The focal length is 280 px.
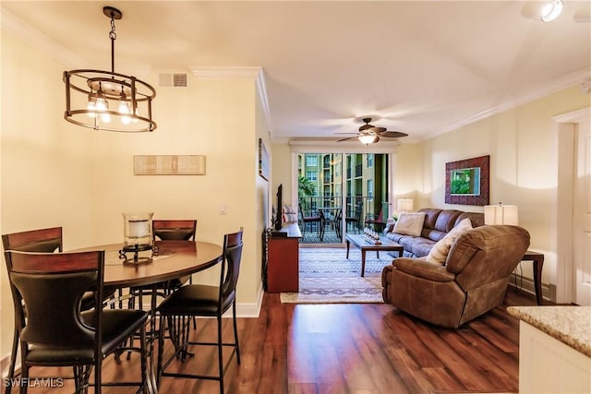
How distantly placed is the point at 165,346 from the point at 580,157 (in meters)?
4.81

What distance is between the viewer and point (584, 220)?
3270mm

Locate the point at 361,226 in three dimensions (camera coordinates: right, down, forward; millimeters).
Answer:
(1749, 783, 7504)

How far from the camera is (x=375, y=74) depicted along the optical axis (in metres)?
3.09

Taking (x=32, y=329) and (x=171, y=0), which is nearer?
(x=32, y=329)

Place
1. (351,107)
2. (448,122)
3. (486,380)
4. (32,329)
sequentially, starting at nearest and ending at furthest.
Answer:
1. (32,329)
2. (486,380)
3. (351,107)
4. (448,122)

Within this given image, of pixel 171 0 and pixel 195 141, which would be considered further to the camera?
pixel 195 141

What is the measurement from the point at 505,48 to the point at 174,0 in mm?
2768

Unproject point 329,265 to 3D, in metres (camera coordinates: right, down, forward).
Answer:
(0.61, 1.23, 5.12)

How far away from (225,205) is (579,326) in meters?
2.73

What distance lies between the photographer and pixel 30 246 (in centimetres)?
195

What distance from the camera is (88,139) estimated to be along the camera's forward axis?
294cm

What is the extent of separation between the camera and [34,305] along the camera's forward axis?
127cm

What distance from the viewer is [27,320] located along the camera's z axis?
4.27 feet

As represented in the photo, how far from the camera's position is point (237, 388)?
1.91 m

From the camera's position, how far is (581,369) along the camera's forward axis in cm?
75

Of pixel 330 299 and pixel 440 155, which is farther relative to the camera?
pixel 440 155

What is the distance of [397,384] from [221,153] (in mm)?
2535

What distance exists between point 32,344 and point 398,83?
3.78 meters

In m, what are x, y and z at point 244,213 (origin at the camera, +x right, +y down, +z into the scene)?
(-0.55, 0.18, 3.04)

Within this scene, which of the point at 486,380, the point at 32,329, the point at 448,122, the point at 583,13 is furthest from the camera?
the point at 448,122

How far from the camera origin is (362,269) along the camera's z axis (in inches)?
173

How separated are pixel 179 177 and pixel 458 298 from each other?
117 inches
